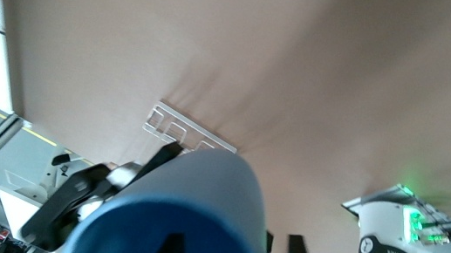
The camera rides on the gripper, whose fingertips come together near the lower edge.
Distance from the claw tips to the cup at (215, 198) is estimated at 1.6 inches.
